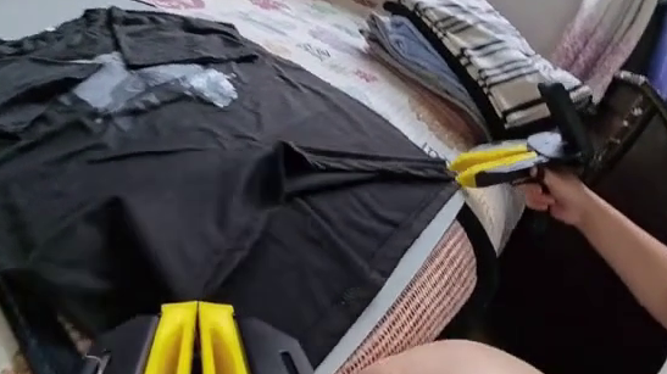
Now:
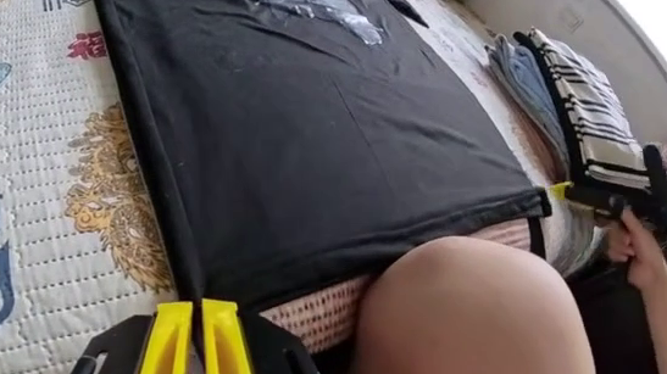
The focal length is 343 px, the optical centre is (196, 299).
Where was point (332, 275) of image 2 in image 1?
out of view
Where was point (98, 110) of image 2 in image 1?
[5, 364]
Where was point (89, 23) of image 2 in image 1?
out of view
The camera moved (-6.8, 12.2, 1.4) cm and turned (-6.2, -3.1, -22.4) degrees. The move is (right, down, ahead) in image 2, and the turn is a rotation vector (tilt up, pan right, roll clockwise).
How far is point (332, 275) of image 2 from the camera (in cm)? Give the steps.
Same point in image 1: out of view, so can't triangulate
Depth ≈ 23.6 cm
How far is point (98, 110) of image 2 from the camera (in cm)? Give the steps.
Same point in image 1: (5, 364)
Lens distortion: too large to triangulate
Depth ≈ 25.4 cm
